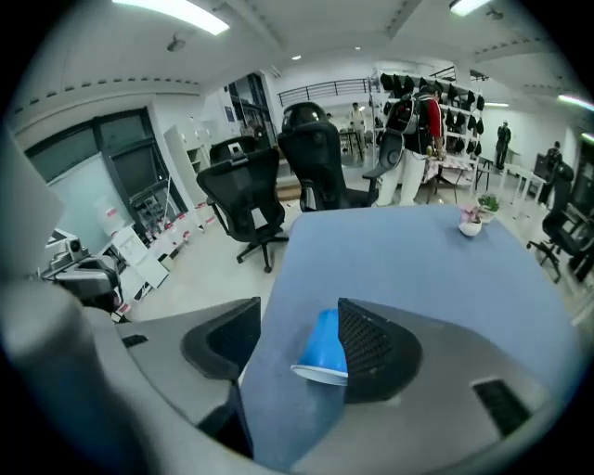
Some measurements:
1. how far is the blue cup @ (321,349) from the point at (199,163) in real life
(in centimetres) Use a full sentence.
In the real scene, the point at (199,163) and the blue cup @ (321,349) are separated by 290.8 centimetres, point to point.
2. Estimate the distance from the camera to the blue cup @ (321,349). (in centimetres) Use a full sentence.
From the viewpoint of this photo, the blue cup @ (321,349) is 12.0 centimetres away.
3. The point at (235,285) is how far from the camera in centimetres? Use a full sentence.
The distance from the camera to the point at (235,285) comes out to 125.6 centimetres.
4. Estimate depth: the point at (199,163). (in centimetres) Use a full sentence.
Along the camera's viewing axis, the point at (199,163) is 198.8 centimetres out.
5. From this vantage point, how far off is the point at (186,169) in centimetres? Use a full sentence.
The distance from the camera to the point at (186,169) is 181.0 centimetres.
